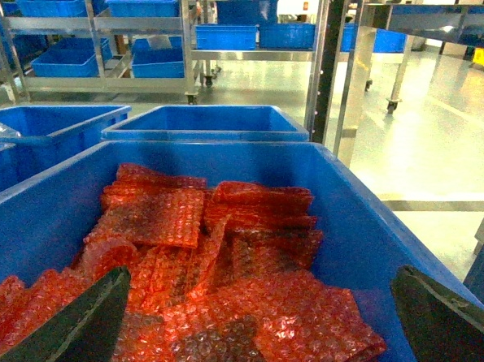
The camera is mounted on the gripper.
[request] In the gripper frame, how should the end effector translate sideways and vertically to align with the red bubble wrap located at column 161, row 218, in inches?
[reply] Left: 4 in, down: 6 in
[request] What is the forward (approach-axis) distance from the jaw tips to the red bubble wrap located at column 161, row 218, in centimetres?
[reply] 27 cm
